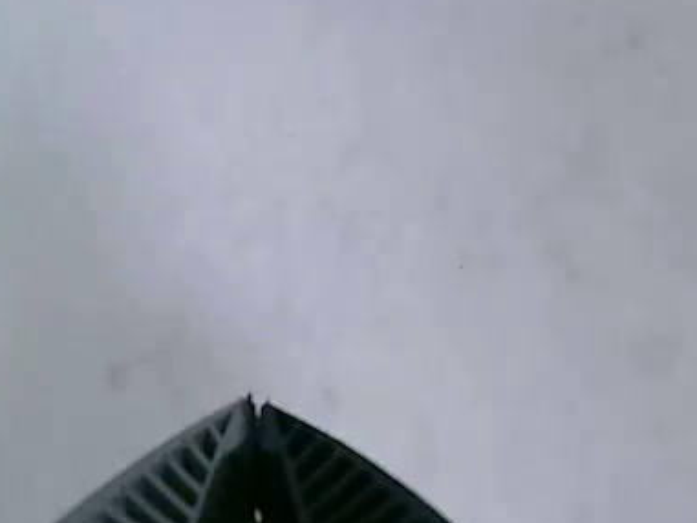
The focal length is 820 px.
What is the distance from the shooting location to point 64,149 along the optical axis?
212 millimetres

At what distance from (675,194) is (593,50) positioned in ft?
0.13

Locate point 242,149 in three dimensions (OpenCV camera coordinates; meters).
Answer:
(-0.026, -0.028, 0.203)

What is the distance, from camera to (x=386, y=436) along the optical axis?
0.583 feet

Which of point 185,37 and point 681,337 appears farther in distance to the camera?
point 185,37

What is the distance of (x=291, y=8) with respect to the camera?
0.21m

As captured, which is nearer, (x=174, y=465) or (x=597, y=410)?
(x=174, y=465)

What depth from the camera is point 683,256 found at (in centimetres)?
17.8

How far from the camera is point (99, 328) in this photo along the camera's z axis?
196 millimetres

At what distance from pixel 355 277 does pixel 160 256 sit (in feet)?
0.16

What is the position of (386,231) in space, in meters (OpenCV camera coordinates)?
(0.009, -0.007, 0.191)

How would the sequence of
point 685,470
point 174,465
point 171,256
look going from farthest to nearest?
1. point 171,256
2. point 685,470
3. point 174,465

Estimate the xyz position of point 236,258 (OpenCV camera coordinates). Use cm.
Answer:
(-2.7, -0.1, 19.5)

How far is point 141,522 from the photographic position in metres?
0.10

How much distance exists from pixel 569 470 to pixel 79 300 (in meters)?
0.12

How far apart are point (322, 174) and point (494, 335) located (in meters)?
0.06

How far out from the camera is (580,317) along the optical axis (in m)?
0.18

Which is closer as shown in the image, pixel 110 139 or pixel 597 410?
pixel 597 410

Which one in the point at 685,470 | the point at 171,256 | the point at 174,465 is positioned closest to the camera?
the point at 174,465

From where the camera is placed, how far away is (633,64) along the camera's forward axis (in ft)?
0.63

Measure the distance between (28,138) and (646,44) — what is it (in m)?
0.15

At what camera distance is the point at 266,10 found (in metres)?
0.21

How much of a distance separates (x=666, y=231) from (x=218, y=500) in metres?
0.12
